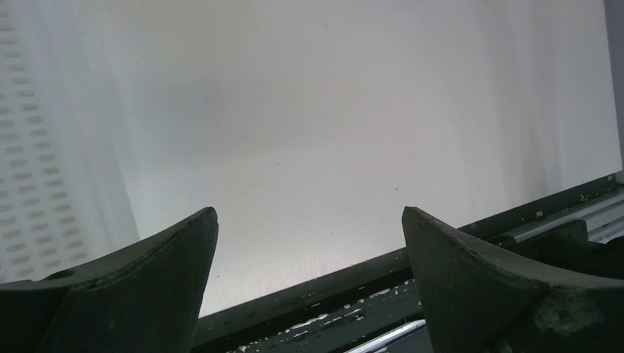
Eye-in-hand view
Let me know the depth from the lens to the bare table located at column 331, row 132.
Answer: The bare table located at column 331, row 132 sits about 332 millimeters away.
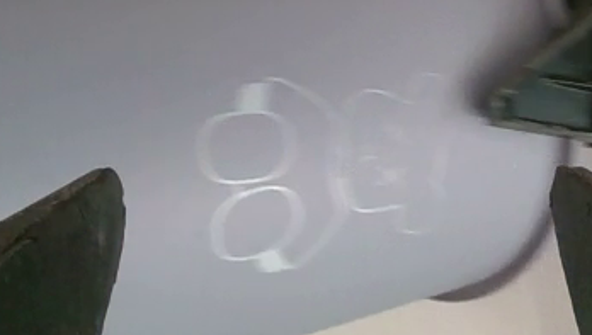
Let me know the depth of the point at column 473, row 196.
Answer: The point at column 473, row 196 sits about 312 millimeters away.
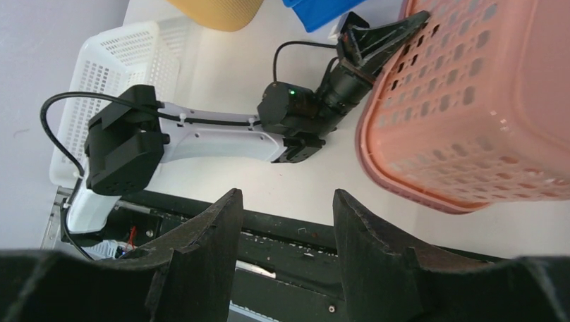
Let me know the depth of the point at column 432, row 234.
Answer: The point at column 432, row 234 sits about 403 millimeters away.
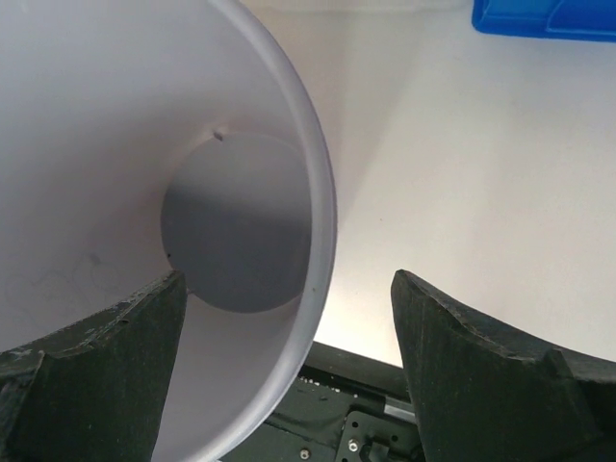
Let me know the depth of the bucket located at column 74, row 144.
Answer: The bucket located at column 74, row 144 sits about 289 millimeters away.
